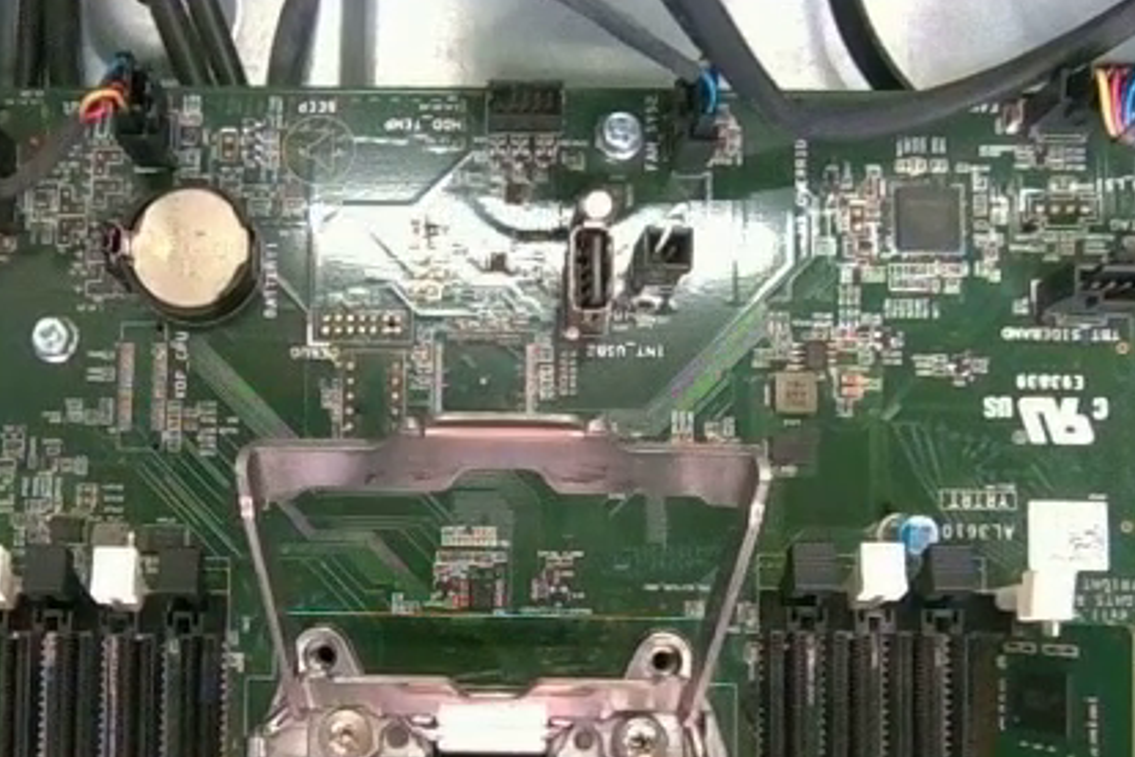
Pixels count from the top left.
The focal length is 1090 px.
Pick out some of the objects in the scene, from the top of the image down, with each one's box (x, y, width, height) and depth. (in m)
- metal screw: [598, 112, 46, 50], 0.181 m
- metal screw: [30, 315, 50, 50], 0.182 m

